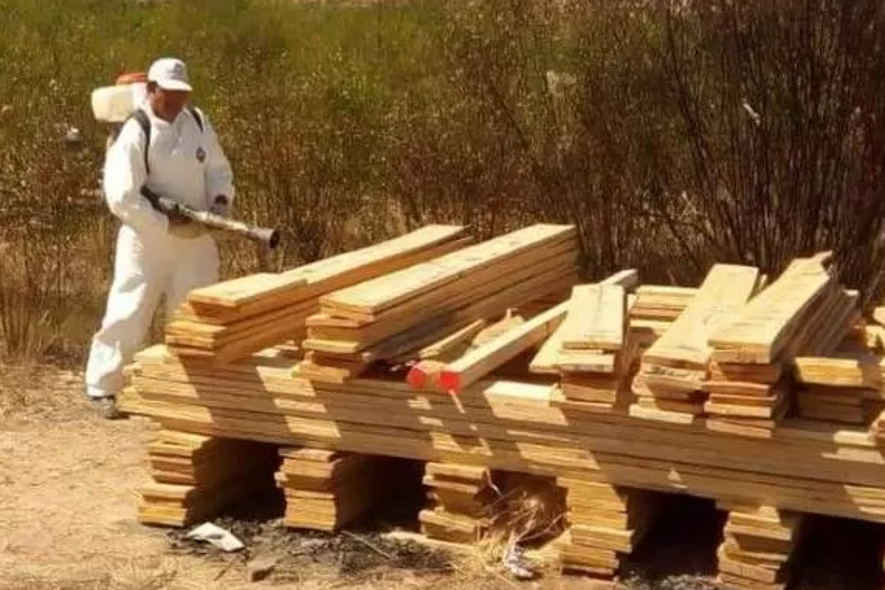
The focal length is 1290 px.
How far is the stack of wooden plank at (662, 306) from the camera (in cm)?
595.7
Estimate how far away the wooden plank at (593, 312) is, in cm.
514.1
